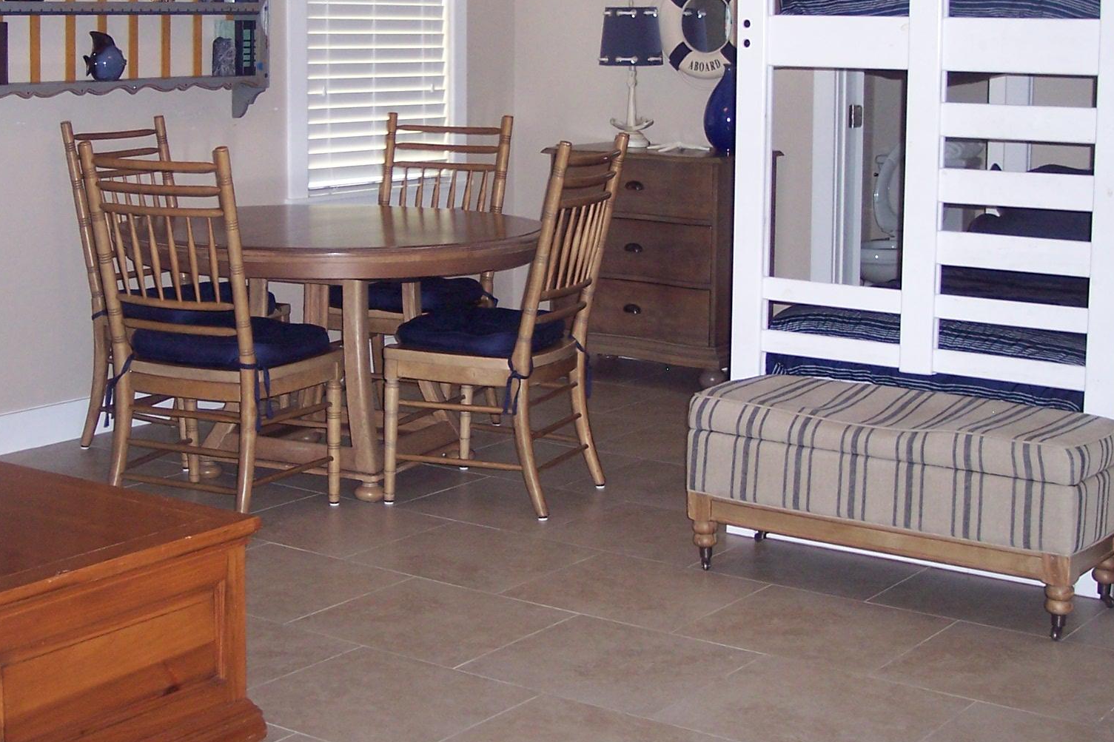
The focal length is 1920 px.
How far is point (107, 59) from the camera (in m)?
6.362
